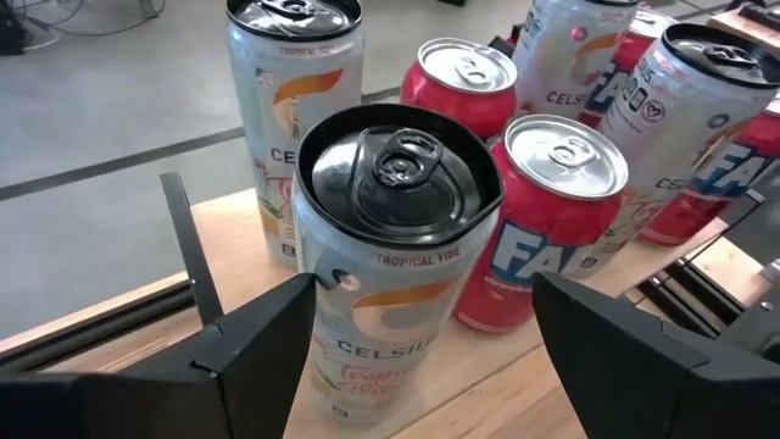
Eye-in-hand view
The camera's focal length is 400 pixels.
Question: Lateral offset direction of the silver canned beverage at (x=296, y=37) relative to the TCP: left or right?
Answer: Left

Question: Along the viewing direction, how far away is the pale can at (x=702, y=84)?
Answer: 17.1cm

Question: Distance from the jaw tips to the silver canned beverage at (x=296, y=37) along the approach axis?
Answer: 6.1cm

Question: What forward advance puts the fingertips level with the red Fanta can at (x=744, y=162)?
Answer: 14.0cm

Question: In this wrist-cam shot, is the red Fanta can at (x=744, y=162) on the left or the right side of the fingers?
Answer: Right

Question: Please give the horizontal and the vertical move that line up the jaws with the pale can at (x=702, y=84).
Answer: 12.5cm right and 5.4cm up

